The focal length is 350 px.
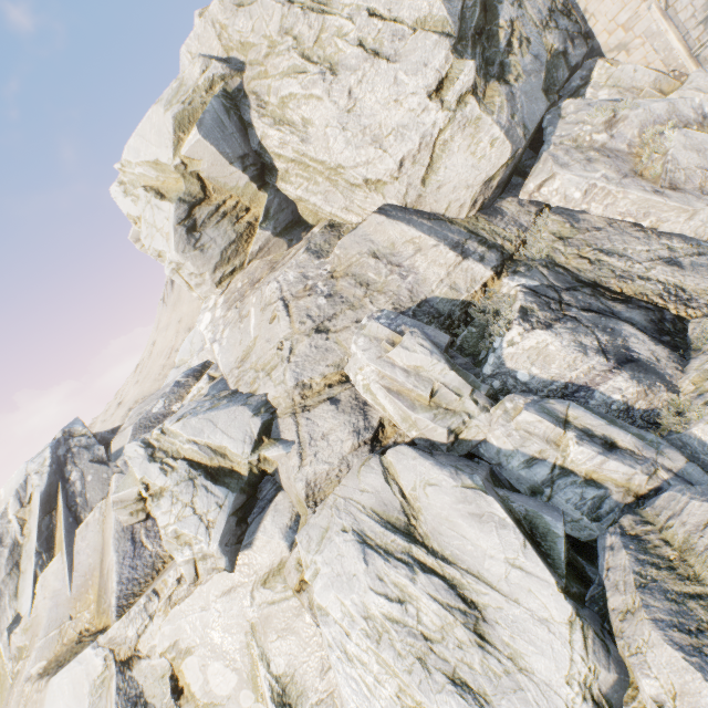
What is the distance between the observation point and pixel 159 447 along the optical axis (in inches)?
441

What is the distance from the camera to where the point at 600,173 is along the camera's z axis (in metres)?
11.6

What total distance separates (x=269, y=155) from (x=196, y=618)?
16.2m

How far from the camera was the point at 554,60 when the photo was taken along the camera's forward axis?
13.6 metres

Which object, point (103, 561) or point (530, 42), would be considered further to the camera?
point (530, 42)

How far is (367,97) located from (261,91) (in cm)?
496

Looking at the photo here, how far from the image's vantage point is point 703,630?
4.27 m

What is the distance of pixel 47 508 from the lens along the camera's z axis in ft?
43.2

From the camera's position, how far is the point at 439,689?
546 cm

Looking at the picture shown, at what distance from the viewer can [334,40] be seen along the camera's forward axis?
41.8 ft

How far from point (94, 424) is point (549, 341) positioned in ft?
216

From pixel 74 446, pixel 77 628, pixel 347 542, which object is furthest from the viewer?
pixel 74 446

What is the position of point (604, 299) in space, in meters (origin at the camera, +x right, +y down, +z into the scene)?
(6.95, -1.52, 9.81)

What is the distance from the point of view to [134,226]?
1875 cm

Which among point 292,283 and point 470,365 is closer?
point 470,365

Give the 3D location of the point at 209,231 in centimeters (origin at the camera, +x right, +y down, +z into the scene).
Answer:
(-658, -557, 1614)

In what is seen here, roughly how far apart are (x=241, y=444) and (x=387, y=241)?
27.3 feet

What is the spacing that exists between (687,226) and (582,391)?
695cm

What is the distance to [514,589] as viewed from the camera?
5750 mm

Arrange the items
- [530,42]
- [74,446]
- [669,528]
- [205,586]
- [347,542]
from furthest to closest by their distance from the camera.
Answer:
[74,446] → [530,42] → [205,586] → [347,542] → [669,528]

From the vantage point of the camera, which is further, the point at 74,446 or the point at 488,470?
the point at 74,446

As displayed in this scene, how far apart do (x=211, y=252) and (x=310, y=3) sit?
10083 millimetres

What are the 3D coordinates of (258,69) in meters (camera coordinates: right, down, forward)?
(-3.91, -11.64, 14.46)
